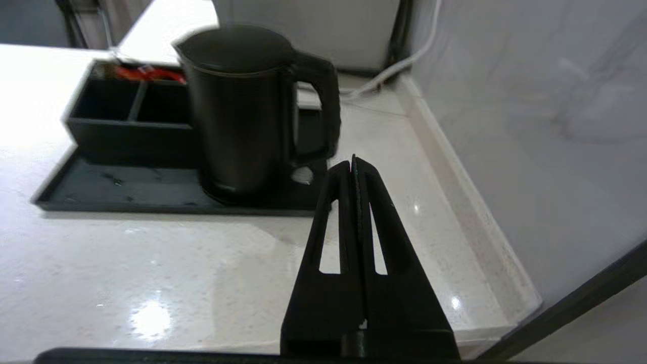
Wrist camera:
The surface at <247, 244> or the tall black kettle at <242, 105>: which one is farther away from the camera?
The surface at <247, 244>.
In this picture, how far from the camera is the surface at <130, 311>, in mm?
312 millimetres.
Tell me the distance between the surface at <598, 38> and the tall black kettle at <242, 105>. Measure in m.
0.320 metres.
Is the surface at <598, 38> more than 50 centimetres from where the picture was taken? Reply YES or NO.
NO.
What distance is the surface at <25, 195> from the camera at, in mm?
376 millimetres.
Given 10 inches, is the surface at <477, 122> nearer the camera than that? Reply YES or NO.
NO.
